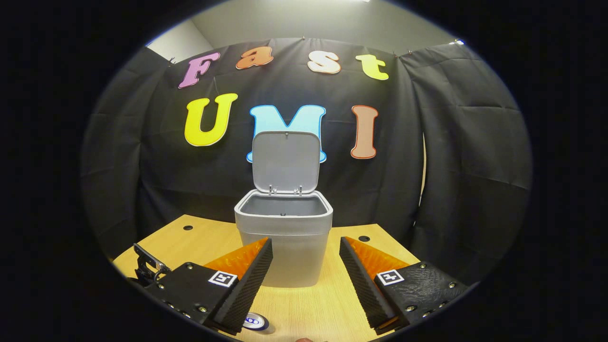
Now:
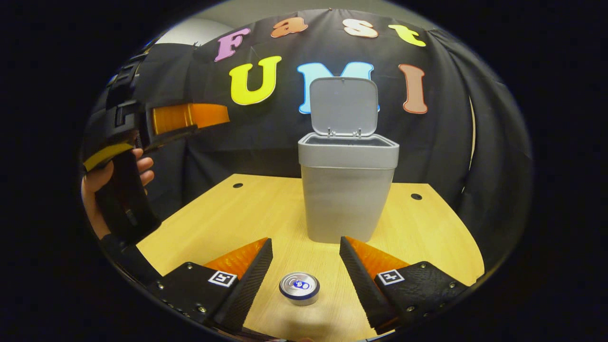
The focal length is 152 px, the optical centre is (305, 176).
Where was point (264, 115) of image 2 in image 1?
[214, 158]
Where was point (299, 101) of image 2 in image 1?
[247, 148]
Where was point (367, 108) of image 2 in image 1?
[309, 164]
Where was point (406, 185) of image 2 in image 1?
[354, 228]
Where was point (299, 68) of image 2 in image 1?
[252, 110]
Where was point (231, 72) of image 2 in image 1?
[188, 105]
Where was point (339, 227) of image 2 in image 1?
[283, 280]
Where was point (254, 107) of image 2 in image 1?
[205, 149]
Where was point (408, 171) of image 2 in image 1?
[357, 214]
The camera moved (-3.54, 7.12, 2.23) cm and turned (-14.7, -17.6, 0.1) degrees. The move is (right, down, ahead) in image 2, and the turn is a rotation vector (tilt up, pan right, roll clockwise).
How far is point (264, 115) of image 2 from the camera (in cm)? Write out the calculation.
Same point in image 1: (214, 158)
Lens distortion: too large to triangulate
Depth: about 65.9 cm
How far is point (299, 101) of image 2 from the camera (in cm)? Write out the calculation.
Same point in image 1: (247, 148)
Lens distortion: too large to triangulate
Depth: about 60.1 cm
